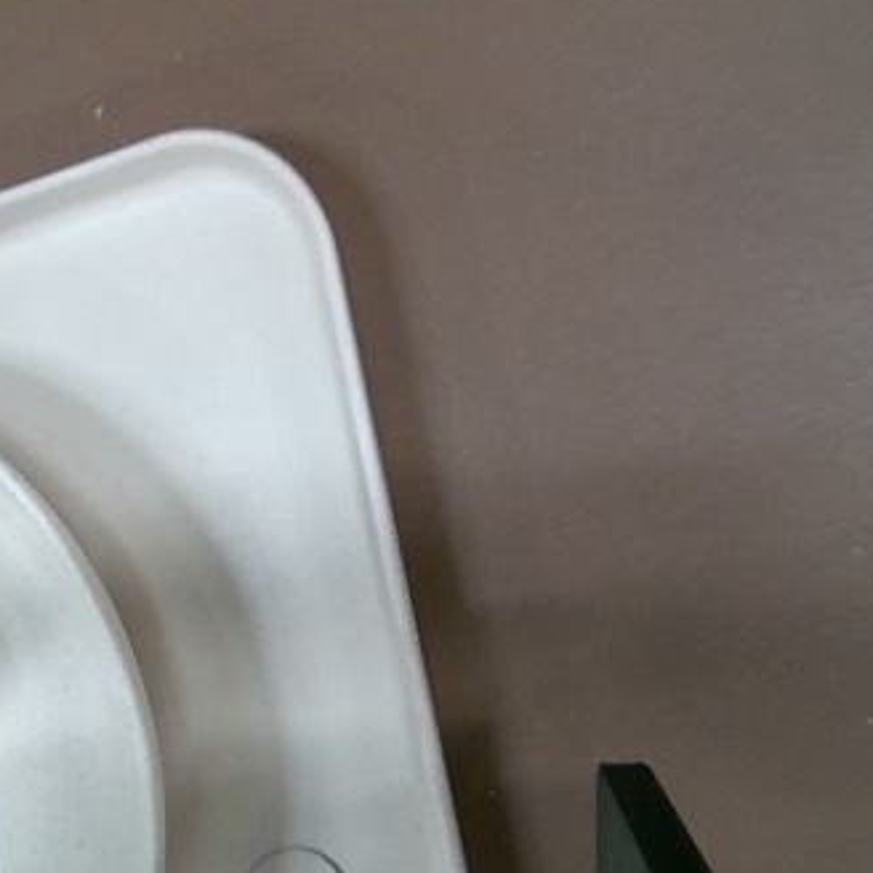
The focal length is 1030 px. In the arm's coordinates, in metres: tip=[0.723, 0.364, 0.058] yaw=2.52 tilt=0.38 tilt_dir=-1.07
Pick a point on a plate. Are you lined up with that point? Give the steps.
Plate: at (51, 661)
Where the gripper would land: (398, 706)
Gap right in the image ≈ -0.084 m
Gap up in the image ≈ 0.005 m
Image right, in the arm's axes = (cos(yaw), sin(yaw)) = (cos(2.52), sin(2.52)) = (-0.813, 0.582)
Image up, in the arm's axes = (-sin(yaw), cos(yaw)) = (-0.582, -0.813)
Move = gap right * image right + gap up * image up = -0.084 * (-0.813, 0.582) + 0.005 * (-0.582, -0.813) = (0.065, -0.053) m
Goal = tip + move = (0.723, 0.364) + (0.065, -0.053) = (0.788, 0.311) m
Length of the move = sqrt(0.065^2 + (-0.053)^2) = 0.084 m
Lined up (within 0.02 m)? 0.084 >= 0.02, so no
